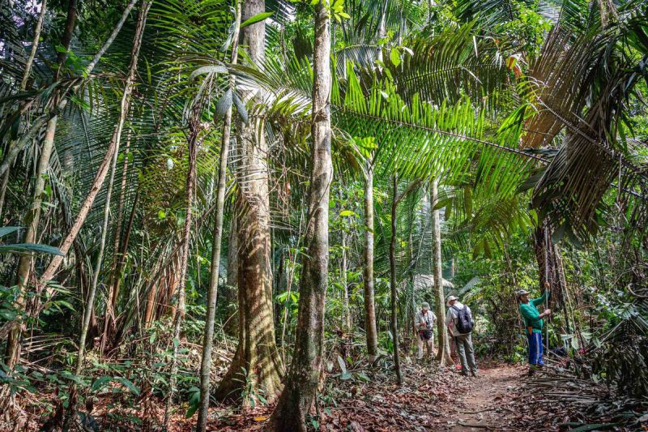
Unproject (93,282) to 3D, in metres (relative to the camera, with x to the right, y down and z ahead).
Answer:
(-1.62, 0.47, 2.67)

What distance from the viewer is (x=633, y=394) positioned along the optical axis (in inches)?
115

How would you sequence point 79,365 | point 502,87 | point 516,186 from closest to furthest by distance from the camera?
point 79,365
point 516,186
point 502,87

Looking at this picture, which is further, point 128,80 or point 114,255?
point 114,255

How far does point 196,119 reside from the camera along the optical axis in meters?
2.75

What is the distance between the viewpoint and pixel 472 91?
16.7 ft

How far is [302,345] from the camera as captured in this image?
2.65 metres

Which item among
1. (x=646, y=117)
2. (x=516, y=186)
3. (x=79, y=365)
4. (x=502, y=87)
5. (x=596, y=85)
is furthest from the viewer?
(x=646, y=117)

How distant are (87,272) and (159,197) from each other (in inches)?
59.6

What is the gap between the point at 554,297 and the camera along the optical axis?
6.28 m

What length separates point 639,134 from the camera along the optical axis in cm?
624

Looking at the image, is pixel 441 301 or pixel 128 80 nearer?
pixel 128 80

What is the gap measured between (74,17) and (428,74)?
12.6 feet

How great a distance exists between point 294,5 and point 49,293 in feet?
24.9

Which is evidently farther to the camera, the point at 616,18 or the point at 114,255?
the point at 114,255

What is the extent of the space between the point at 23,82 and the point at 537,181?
413 centimetres

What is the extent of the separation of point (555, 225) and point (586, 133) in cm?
87

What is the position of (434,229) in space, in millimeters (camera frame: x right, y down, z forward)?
(2529, 315, 8672)

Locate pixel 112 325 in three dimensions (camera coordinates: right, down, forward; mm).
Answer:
(-2519, 1306, 4527)

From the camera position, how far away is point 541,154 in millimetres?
3592

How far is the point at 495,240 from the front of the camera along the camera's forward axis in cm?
543

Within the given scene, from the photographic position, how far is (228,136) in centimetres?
277

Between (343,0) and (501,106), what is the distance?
9.06 ft
